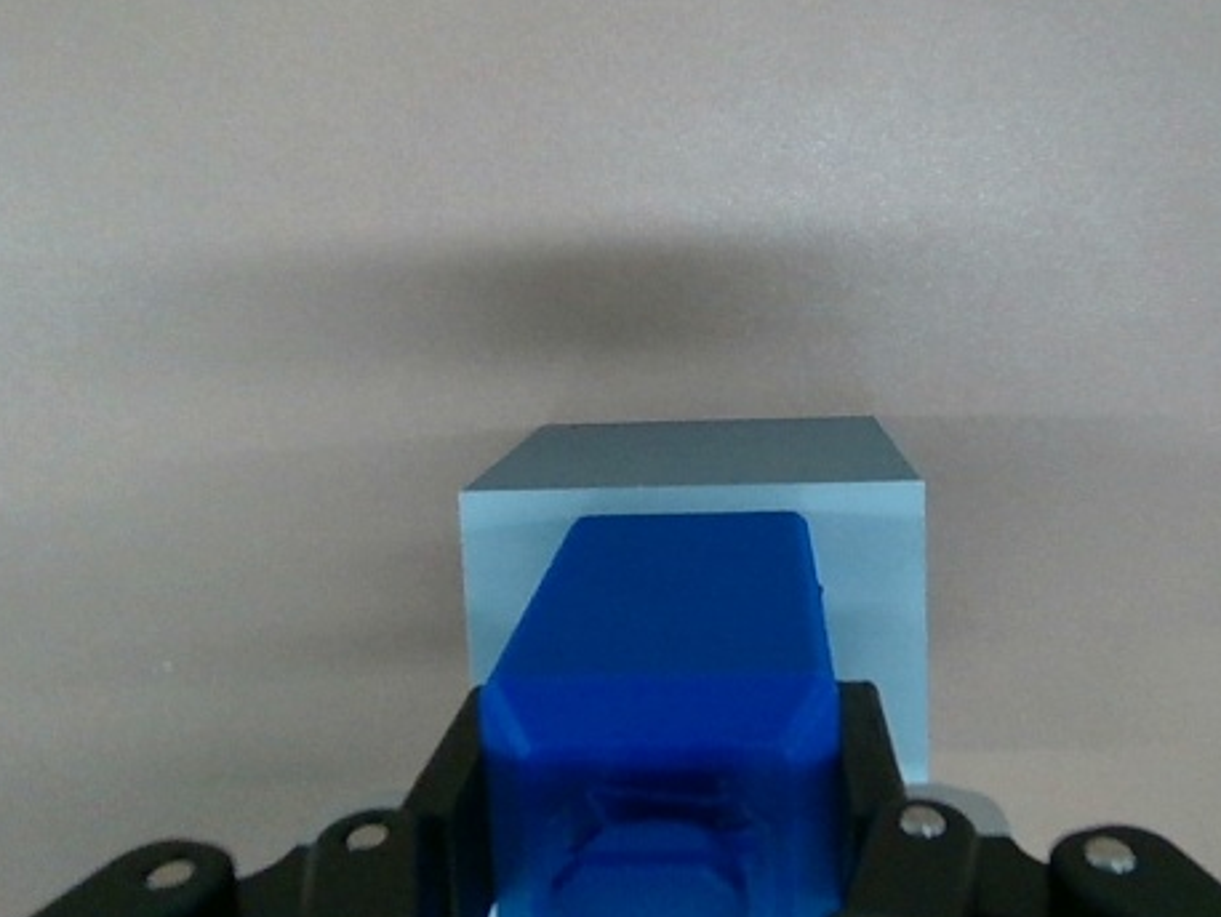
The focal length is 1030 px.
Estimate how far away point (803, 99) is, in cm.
26.9
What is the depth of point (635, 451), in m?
0.237
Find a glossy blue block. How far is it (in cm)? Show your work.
Pixel: (659, 713)
Edges: (490, 758), (839, 750)
Size in the image = sqrt((839 - 490)**2 + (758 - 750)**2) = 349 px
True size ~ 4.3 cm
Depth = focal length * true size / size in the image = 1030 * 4.3 / 349 = 12.7 cm
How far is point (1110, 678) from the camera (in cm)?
28.0
